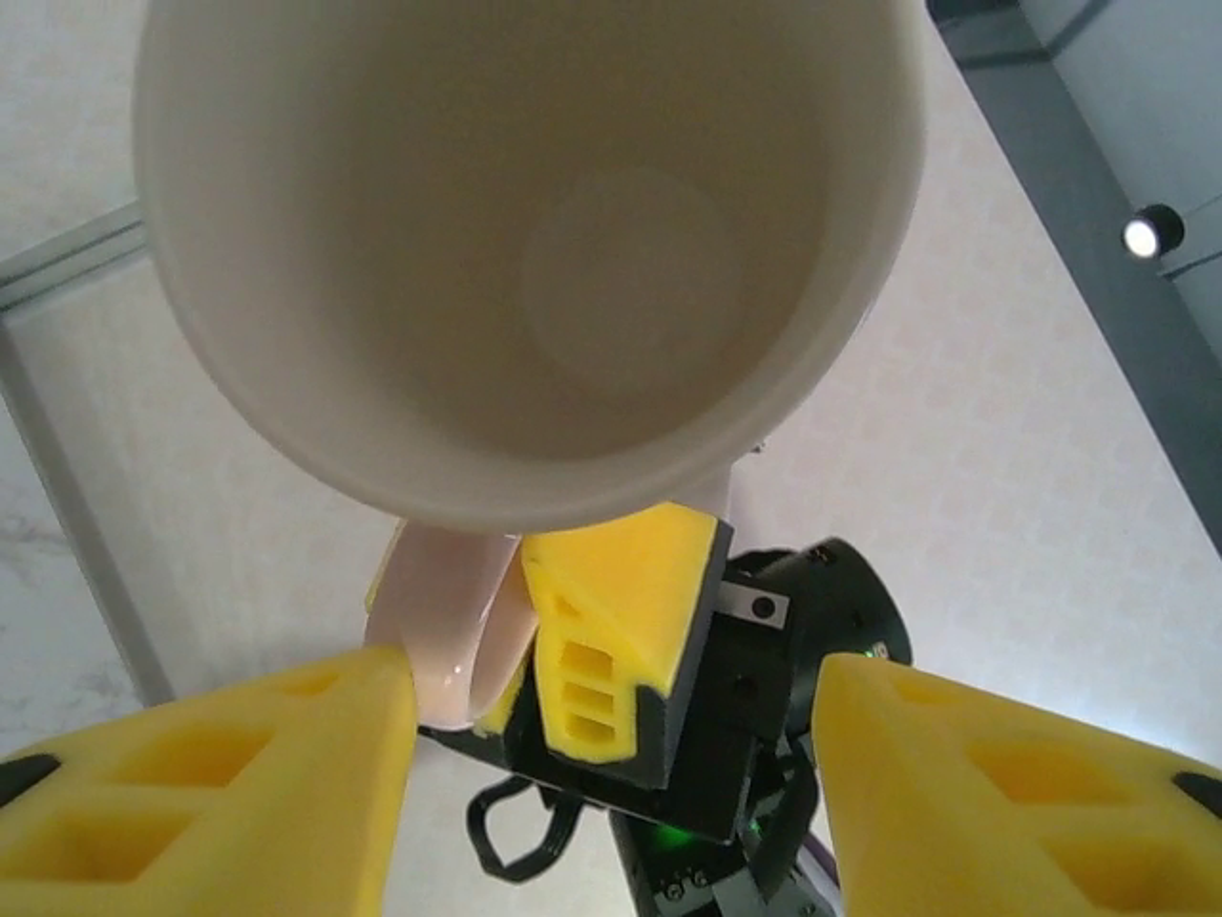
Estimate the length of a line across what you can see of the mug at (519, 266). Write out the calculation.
Physical size ~ 7.7 cm
Endpoints: (157, 266), (890, 266)
Apparent size = 890 - 157 = 733 px
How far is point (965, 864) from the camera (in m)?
0.06
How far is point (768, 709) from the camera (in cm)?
17.5
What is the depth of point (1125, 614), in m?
0.72
